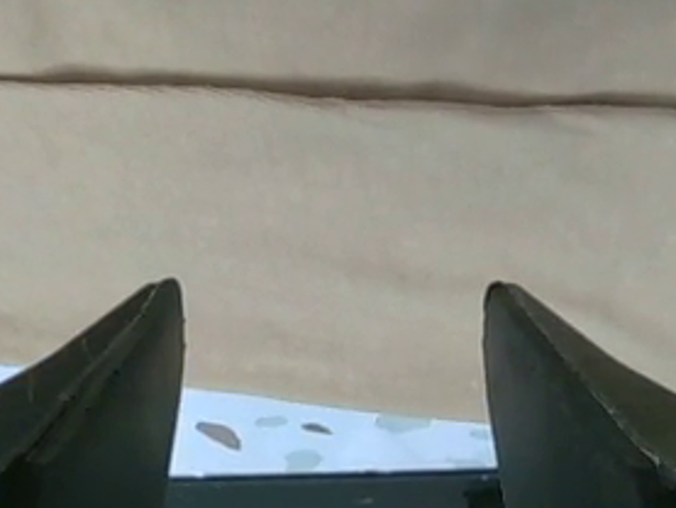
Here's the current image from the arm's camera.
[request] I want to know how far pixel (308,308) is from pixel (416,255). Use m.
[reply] 0.040
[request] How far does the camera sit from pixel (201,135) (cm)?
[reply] 21.0
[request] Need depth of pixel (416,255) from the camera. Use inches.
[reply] 9.2
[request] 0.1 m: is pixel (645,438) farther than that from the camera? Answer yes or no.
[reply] no
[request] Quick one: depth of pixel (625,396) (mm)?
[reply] 96
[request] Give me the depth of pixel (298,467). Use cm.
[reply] 34.4
